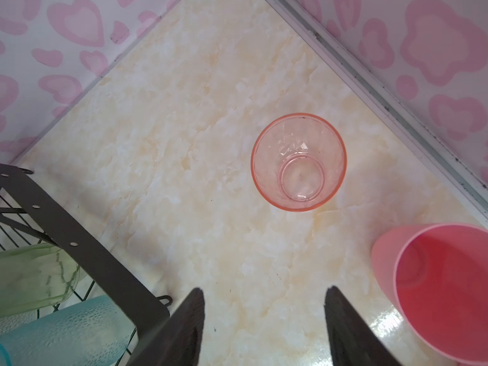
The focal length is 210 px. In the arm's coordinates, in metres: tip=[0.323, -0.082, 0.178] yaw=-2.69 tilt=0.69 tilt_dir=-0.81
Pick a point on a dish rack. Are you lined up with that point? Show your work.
Dish rack: at (45, 222)
Spot straight below the gripper: (296, 251)
Offset right in the image ≈ -0.331 m
Offset up in the image ≈ 0.032 m
Image right, in the arm's axes = (cos(yaw), sin(yaw)) = (cos(-2.69), sin(-2.69)) = (-0.900, -0.436)
Image up, in the arm's axes = (-sin(yaw), cos(yaw)) = (0.436, -0.900)
Move = offset right · image right + offset up · image up = -0.331 · (-0.900, -0.436) + 0.032 · (0.436, -0.900) = (0.312, 0.116) m
New position = tip + move = (0.323, -0.082) + (0.312, 0.116) = (0.635, 0.034) m
Length of the move = √(0.312² + 0.116²) = 0.333 m
Lined up (within 0.02 m)? 0.333 ≥ 0.02, so no
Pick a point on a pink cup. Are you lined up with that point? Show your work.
Pink cup: at (459, 282)
Spot straight below the gripper: (296, 251)
Offset right in the image ≈ 0.143 m
Offset up in the image ≈ -0.014 m
Image right, in the arm's axes = (cos(yaw), sin(yaw)) = (cos(-2.69), sin(-2.69)) = (-0.900, -0.436)
Image up, in the arm's axes = (-sin(yaw), cos(yaw)) = (0.436, -0.900)
Move = offset right · image right + offset up · image up = 0.143 · (-0.900, -0.436) + (-0.014) · (0.436, -0.900) = (-0.135, -0.050) m
New position = tip + move = (0.323, -0.082) + (-0.135, -0.050) = (0.188, -0.132) m
Length of the move = √((-0.135)² + (-0.050)²) = 0.144 m
Lined up (within 0.02 m)? 0.144 ≥ 0.02, so no
